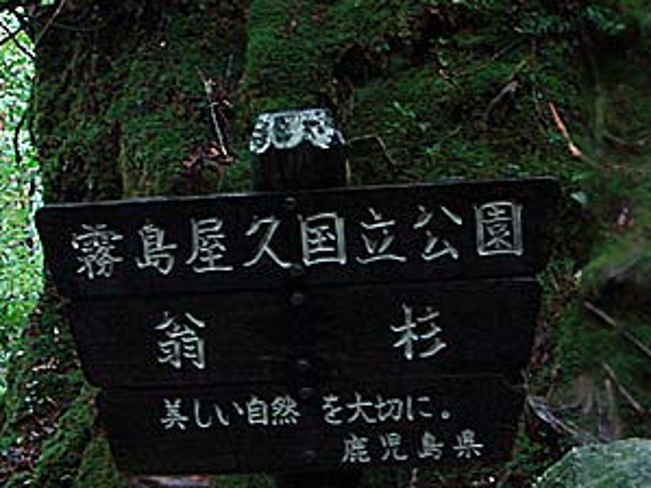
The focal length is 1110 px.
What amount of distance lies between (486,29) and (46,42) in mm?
2282

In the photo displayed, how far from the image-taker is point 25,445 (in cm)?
464

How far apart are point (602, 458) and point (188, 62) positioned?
313 cm

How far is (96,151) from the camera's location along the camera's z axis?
5174 mm

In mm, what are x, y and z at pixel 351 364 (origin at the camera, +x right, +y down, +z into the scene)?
(63, 282, 2600)

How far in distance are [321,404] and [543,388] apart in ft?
5.51

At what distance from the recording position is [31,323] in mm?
5074

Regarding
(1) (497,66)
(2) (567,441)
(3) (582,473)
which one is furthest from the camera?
(1) (497,66)

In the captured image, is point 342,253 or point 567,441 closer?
point 342,253

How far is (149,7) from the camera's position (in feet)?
17.2

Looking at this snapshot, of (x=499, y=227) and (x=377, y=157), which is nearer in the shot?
(x=499, y=227)

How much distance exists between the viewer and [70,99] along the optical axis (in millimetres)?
5512

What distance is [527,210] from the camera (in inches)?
97.7

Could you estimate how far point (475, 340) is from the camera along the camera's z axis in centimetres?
254

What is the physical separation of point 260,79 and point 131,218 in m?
2.16

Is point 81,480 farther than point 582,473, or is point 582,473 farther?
point 81,480

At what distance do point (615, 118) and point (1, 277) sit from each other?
4.93m

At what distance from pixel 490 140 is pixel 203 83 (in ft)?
4.29

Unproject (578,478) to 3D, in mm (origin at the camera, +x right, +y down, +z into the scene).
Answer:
(561, 520, 2430)

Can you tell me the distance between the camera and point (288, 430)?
8.71ft

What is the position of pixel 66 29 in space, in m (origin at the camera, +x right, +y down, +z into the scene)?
(-1.20, -1.00, 5.26)

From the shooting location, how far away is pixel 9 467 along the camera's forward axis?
15.0ft

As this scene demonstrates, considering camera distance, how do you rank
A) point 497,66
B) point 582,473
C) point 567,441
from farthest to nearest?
point 497,66 → point 567,441 → point 582,473
